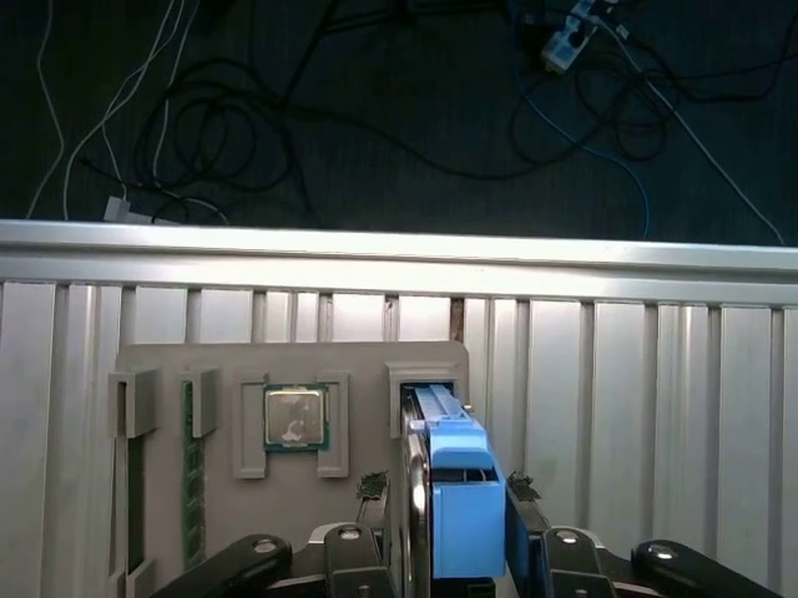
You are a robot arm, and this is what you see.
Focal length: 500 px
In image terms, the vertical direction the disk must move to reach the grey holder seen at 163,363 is up.
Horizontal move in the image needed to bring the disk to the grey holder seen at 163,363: left.
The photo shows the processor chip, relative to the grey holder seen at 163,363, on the right.
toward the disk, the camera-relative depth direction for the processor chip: closer
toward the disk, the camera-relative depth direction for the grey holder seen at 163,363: closer
